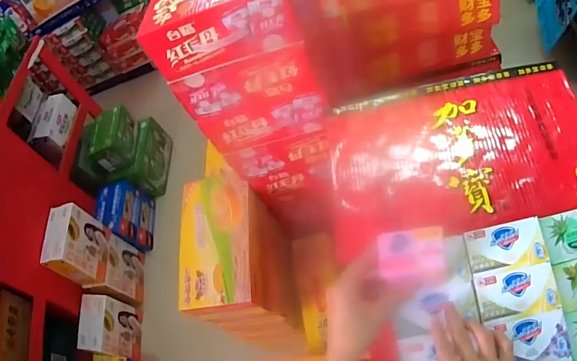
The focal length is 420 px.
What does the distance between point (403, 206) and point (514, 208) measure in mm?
153

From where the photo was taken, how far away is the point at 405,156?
0.596 metres

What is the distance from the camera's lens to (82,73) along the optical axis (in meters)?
2.779

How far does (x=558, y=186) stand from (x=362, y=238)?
284 mm

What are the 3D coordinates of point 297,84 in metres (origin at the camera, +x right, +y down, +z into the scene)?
(0.013, -0.173, 0.762)

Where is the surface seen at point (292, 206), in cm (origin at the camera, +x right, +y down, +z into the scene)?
(1.1, 6.9, 113.0)

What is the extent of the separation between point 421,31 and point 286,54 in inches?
12.57

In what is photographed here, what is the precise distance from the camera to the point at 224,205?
3.495ft

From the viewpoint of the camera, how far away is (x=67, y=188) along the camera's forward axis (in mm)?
1923

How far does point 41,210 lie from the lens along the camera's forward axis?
5.512ft

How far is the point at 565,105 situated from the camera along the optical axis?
1.753 feet

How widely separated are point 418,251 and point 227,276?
61.1 centimetres

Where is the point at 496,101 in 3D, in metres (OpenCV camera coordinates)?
(0.316, -0.123, 0.586)

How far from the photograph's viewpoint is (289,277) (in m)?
1.191

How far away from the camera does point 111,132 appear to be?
203.2 cm

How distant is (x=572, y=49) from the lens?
1510 millimetres
